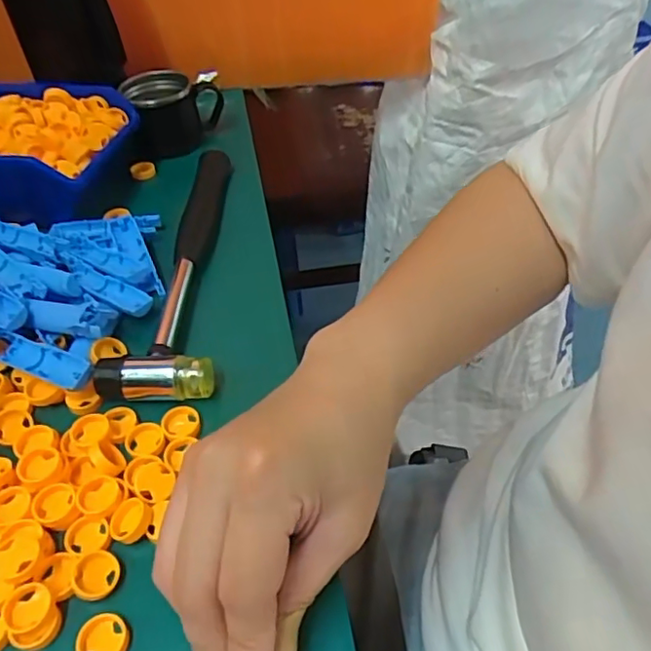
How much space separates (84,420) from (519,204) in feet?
0.875

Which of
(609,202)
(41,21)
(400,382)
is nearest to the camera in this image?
(400,382)

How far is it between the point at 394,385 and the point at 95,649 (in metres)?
0.164

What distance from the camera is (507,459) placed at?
375 mm

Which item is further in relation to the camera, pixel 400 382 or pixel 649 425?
pixel 400 382

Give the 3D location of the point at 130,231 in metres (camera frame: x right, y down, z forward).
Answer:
(-0.135, -0.065, 0.403)

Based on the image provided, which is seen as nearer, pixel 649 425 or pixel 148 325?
pixel 649 425

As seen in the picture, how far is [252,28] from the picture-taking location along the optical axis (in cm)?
79.3

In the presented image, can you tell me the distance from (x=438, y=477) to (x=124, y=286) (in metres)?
0.272

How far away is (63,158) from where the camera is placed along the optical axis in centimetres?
40.6

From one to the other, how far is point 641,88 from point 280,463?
231mm

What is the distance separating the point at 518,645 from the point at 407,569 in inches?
4.51

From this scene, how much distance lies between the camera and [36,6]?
45.1 cm

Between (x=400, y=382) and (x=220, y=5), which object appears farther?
(x=220, y=5)

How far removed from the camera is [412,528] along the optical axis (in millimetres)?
412

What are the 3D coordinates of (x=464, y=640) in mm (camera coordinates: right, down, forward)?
(69, 157, 291)

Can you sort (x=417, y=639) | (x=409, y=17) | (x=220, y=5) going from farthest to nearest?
(x=409, y=17) → (x=220, y=5) → (x=417, y=639)

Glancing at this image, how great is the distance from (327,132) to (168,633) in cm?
97.8

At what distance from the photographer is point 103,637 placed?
0.786ft

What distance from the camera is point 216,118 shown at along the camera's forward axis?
51.8 centimetres

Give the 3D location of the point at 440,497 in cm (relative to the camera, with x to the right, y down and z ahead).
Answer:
(8.5, 12.7, 43.1)

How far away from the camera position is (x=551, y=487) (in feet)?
0.911

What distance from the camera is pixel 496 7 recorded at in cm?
72.7
